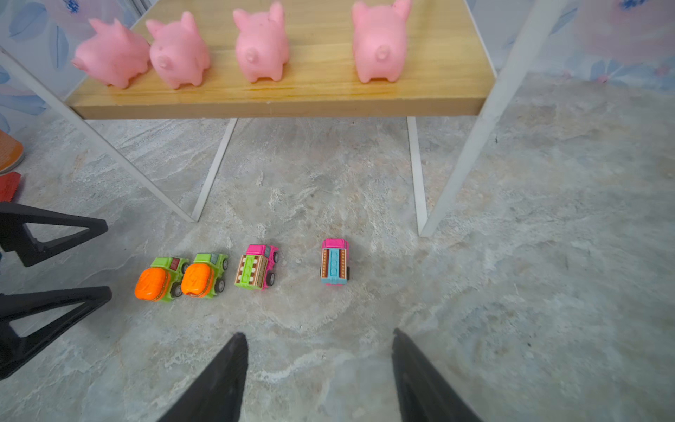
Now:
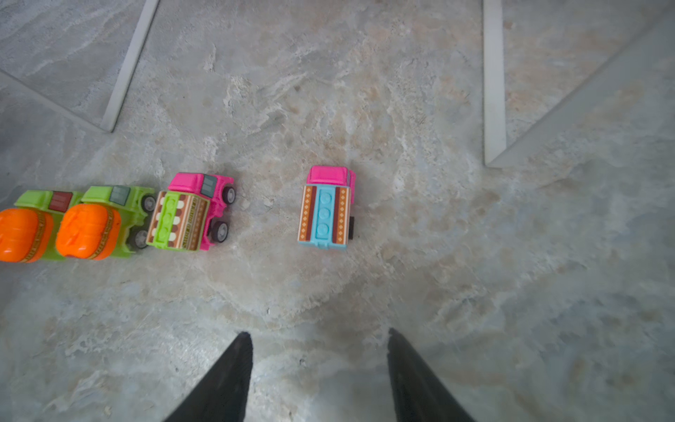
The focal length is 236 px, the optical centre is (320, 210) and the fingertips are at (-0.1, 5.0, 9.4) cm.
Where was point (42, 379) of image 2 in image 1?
[147, 386]
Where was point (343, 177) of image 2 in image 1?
[342, 244]
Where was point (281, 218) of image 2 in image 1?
[306, 270]
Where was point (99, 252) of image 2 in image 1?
[204, 291]
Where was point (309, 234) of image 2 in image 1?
[327, 274]
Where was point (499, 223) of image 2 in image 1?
[429, 267]
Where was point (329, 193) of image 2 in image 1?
[336, 252]
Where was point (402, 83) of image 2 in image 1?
[371, 192]
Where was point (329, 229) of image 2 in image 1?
[337, 272]
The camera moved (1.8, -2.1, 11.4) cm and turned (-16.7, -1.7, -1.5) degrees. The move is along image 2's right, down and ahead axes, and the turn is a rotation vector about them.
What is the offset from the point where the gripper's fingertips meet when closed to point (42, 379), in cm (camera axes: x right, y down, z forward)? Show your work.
In image 1: (147, 386)
Lens distortion: small
Corrected for the turn = (147, 386) rotated by (16.7, 1.7, 1.5) degrees = (178, 290)
Parallax in x = 178 - 42 = 136 px
Pixels from centre = 178 - 320 = -142 px
Depth = (focal length · move right - pixels from centre · move ahead) / parallax = (236 · 1.8 - (-142) · 11.4) / 136 = (424.8 - (-1618.8)) / 136 = 2043.6 / 136 = 15.0 cm
Right of the camera ≈ -17.8 cm
Down from the camera ≈ 10.2 cm
From the fingertips = (right, down, depth) - fingertips = (-17.8, 10.2, 15.0) - (-0.1, 5.0, 9.4) = (-17.7, 5.2, 5.6) cm
Would the fingertips close on that exact spot? no
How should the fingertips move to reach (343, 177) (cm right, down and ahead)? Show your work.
In image 1: (342, 244)
Lens distortion: small
Corrected for the turn = (342, 244) rotated by (16.7, 1.7, 1.5) degrees = (349, 175)
Parallax in x = 349 - 343 = 6 px, too small to triangulate
Estimated depth ≈ 12.6 cm
Right of the camera = (x - centre x) · depth / focal length = (343 - 320) · 12.6 / 236 = 1.2 cm
Down from the camera = (y - centre y) · depth / focal length = (177 - 210) · 12.6 / 236 = -1.8 cm
From the fingertips = (right, down, depth) - fingertips = (1.2, -1.8, 12.6) - (-0.1, 5.0, 9.4) = (1.3, -6.8, 3.2) cm
Would the fingertips close on that exact spot? no
